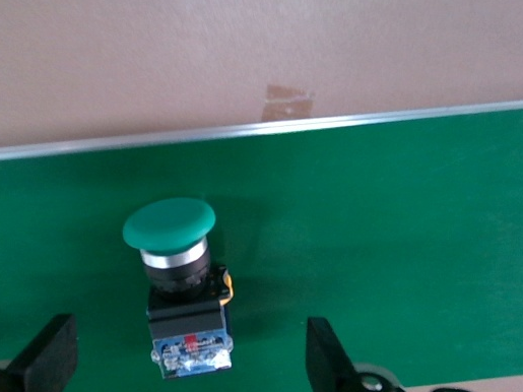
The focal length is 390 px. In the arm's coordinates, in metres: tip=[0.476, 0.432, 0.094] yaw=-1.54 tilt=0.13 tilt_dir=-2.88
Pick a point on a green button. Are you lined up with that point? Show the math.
Green button: pixel (179, 285)
Where the gripper would land: (195, 327)
Gap right in the picture: about -0.005 m
Gap up in the picture: about 0.018 m
Picture right, in the arm's axes = (cos(yaw), sin(yaw)) = (cos(-1.54), sin(-1.54)) = (0.031, -1.000)
Picture up, in the arm's axes = (-sin(yaw), cos(yaw)) = (1.000, 0.031)
Move = gap right * picture right + gap up * picture up = -0.005 * (0.031, -1.000) + 0.018 * (1.000, 0.031) = (0.018, 0.006) m
Goal = tip + move = (0.476, 0.432) + (0.018, 0.006) = (0.494, 0.438) m
Distance to move = sqrt(0.018^2 + 0.006^2) = 0.019 m
Lined up (within 0.02 m)? 0.019 < 0.02, so yes
